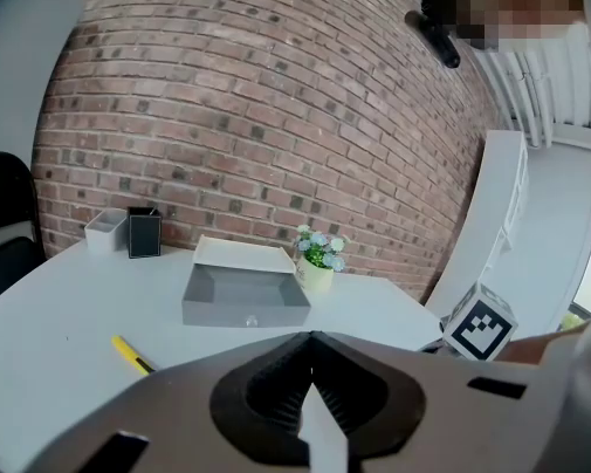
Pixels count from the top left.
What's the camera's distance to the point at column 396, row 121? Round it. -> It's roughly 60cm from the lens.
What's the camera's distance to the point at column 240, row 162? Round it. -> It's roughly 51cm from the lens.
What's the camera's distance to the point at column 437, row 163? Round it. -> It's roughly 74cm from the lens.
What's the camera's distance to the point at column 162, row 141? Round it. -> It's roughly 42cm from the lens.
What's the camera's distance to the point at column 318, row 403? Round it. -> It's roughly 19cm from the lens.
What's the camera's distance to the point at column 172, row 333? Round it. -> It's roughly 24cm from the lens.
